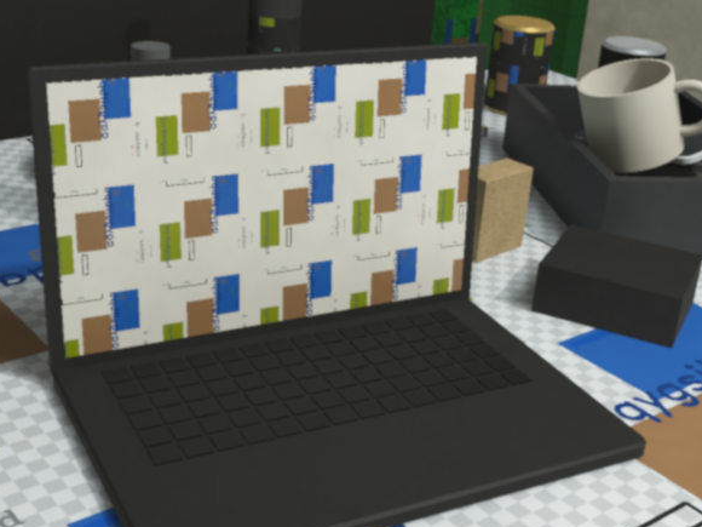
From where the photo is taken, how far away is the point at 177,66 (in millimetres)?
686

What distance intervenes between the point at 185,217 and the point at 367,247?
14.2cm

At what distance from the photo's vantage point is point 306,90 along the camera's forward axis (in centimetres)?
73.2

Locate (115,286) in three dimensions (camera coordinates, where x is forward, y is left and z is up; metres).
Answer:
(0.714, 0.152, -0.015)

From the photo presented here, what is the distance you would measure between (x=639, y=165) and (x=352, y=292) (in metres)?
0.353

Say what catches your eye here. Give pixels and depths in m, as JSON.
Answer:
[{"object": "can", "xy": [517, 57], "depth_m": 1.316}, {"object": "mug", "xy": [638, 115], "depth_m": 0.985}, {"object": "laptop", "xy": [286, 302], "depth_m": 0.777}, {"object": "box", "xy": [500, 207], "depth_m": 0.938}]

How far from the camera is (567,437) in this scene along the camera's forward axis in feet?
2.240

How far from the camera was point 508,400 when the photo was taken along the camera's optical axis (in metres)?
0.719

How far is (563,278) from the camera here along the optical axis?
84.4cm

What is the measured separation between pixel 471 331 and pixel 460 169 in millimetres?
120

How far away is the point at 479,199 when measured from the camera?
921mm

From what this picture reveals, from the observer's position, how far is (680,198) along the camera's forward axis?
95.2 centimetres

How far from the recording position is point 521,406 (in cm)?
71.3

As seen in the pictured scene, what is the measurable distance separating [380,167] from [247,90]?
4.65 inches

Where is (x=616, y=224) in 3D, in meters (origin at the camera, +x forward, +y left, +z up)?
(0.954, -0.231, 0.034)
